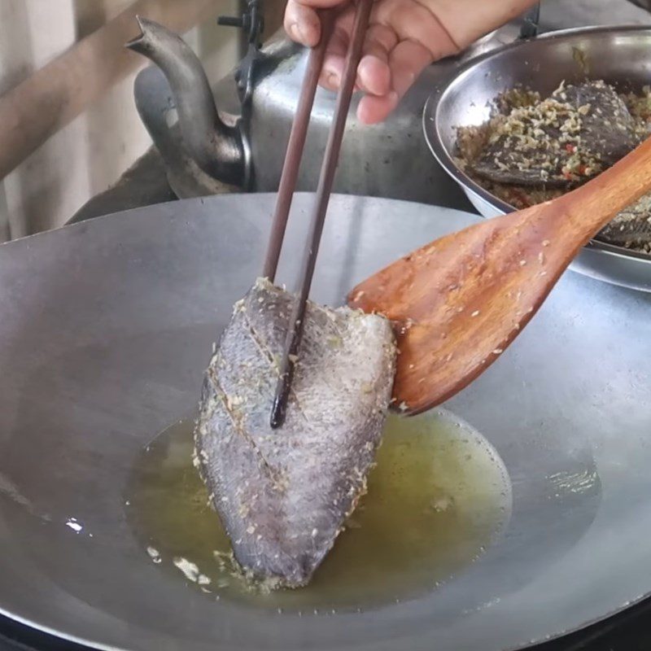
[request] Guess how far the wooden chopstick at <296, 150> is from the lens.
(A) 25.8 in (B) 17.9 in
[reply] (A) 25.8 in
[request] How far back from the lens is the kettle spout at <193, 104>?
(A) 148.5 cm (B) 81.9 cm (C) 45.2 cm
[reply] (B) 81.9 cm
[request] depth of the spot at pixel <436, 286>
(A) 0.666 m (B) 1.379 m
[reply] (A) 0.666 m
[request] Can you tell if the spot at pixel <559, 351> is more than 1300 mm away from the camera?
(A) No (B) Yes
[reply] (A) No
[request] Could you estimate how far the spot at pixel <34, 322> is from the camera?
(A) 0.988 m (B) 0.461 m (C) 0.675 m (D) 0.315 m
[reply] (C) 0.675 m
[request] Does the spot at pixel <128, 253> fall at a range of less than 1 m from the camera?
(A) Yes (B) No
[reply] (A) Yes
